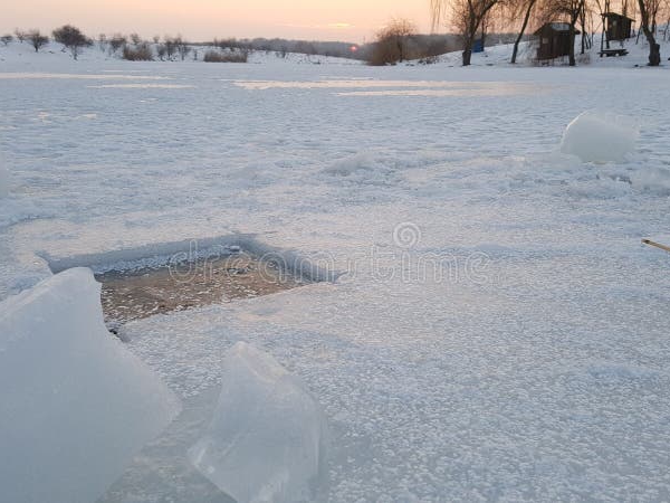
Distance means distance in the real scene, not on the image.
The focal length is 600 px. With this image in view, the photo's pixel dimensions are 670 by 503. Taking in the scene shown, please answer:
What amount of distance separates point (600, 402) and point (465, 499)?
55cm

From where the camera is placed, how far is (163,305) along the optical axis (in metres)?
2.19

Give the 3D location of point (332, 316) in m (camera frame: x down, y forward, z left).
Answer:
(0.22, 2.05, 0.01)

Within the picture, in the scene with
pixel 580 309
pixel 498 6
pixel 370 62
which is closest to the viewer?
pixel 580 309

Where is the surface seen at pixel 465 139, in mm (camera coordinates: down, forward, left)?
(-1207, 6444, -1399)

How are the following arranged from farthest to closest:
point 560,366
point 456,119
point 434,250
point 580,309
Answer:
point 456,119 > point 434,250 > point 580,309 > point 560,366

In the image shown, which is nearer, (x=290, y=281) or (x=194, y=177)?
(x=290, y=281)

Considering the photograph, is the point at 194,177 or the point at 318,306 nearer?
the point at 318,306

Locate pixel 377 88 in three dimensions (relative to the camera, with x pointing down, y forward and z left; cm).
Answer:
(-391, 1443, -103)

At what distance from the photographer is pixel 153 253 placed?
2708 mm

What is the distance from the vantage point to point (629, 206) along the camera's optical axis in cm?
356

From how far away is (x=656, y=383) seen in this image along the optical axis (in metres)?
1.63

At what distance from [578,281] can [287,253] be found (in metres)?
1.23

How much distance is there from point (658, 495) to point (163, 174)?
3.88 meters

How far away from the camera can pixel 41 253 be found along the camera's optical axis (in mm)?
2634

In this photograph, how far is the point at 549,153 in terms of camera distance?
15.6 ft

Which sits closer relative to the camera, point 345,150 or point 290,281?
point 290,281

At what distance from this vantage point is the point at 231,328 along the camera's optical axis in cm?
196

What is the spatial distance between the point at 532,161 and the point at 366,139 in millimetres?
2271

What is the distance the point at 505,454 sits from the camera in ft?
4.35

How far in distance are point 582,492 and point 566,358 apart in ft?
1.96

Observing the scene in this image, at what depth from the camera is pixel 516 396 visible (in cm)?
155

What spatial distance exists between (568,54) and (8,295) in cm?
3400
